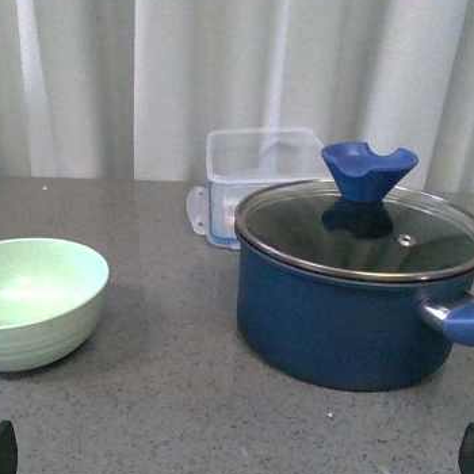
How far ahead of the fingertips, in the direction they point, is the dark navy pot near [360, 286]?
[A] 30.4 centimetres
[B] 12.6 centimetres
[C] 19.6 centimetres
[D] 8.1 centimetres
[C]
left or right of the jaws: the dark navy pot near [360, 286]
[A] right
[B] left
[A]
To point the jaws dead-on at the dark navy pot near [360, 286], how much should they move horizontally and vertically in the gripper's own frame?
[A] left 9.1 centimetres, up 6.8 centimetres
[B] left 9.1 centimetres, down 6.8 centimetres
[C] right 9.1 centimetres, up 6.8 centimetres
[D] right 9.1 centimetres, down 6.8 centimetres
[D]
